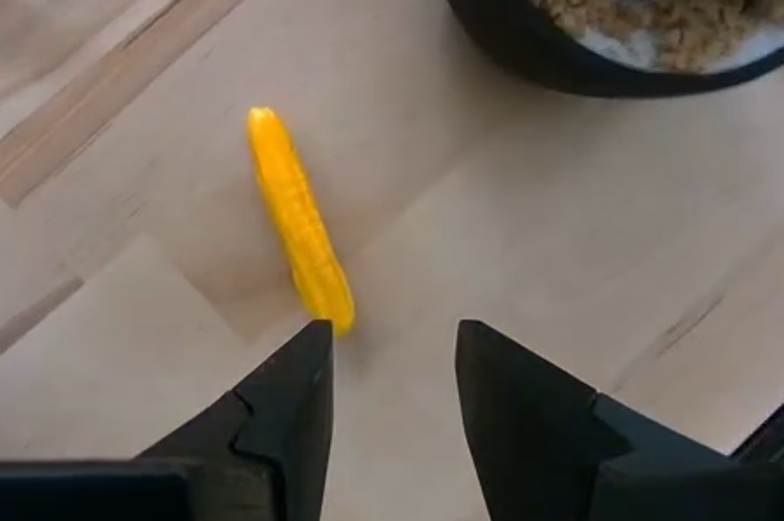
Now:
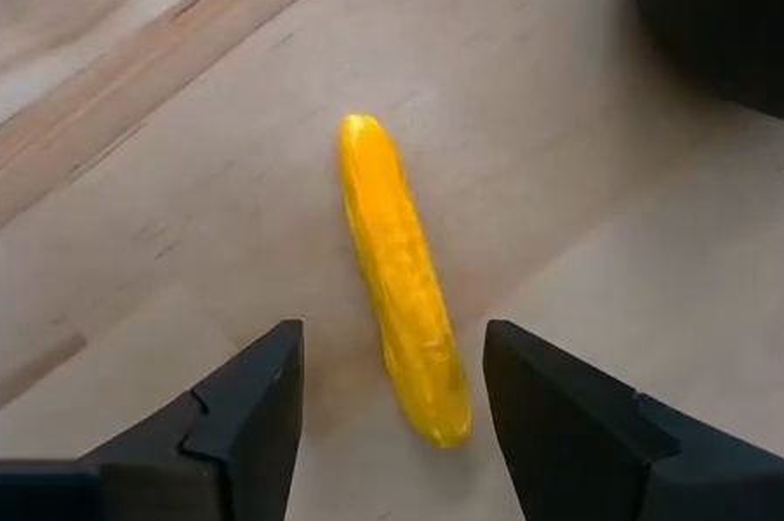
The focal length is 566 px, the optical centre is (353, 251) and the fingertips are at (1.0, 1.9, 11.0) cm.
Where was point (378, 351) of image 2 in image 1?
[289, 273]
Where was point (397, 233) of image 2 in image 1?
[289, 188]
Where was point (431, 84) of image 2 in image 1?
[311, 81]
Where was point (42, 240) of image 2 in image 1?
[45, 212]
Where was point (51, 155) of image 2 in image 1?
[46, 152]
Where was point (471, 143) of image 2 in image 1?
[344, 120]
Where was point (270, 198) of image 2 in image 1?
[203, 170]
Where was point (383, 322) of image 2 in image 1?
[286, 250]
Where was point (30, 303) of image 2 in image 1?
[41, 257]
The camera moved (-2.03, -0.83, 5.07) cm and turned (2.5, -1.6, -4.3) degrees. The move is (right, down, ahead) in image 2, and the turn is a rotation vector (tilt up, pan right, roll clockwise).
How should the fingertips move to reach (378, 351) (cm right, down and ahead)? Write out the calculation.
In image 1: (289, 273)
Lens distortion: small
Without the rotation = (289, 273) rotated by (-2.5, 1.6, 4.3) degrees = (302, 293)
Shift in x = 302 − 378 = -76 px
Pixels from centre = 302 − 353 = -51 px
Depth = (focal length × move right − pixels from centre × move ahead) ÷ shift = (566 × (-2.03) − (-51) × 5.07) ÷ (-76) = (-1148.98 − (-258.57)) ÷ (-76) = -890.41 ÷ (-76) = 11.7 cm
Right of the camera = (x − centre x) × depth ÷ focal length = (378 − 353) × 11.7 ÷ 566 = 0.5 cm
Down from the camera = (y − centre y) × depth ÷ focal length = (351 − 251) × 11.7 ÷ 566 = 2.1 cm
From the fingertips = (right, down, depth) − fingertips = (0.5, 2.1, 11.7) − (1.0, 1.9, 11.0) = (-0.5, 0.2, 0.7) cm
Would the fingertips close on that exact spot? maybe
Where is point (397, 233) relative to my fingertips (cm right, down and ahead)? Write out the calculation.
In image 1: (289, 188)
Lens distortion: small
Without the rotation = (289, 188) rotated by (-2.5, 1.6, 4.3) degrees = (309, 209)
Shift in x = 309 − 397 = -88 px
Pixels from centre = 309 − 353 = -44 px
Depth = (focal length × move right − pixels from centre × move ahead) ÷ shift = (566 × (-2.03) − (-44) × 5.07) ÷ (-88) = (-1148.98 − (-223.08)) ÷ (-88) = -925.9 ÷ (-88) = 10.5 cm
Right of the camera = (x − centre x) × depth ÷ focal length = (397 − 353) × 10.5 ÷ 566 = 0.8 cm
Down from the camera = (y − centre y) × depth ÷ focal length = (233 − 251) × 10.5 ÷ 566 = -0.3 cm
From the fingertips = (right, down, depth) − fingertips = (0.8, -0.3, 10.5) − (1.0, 1.9, 11.0) = (-0.2, -2.2, -0.5) cm
Would the fingertips close on that exact spot? no
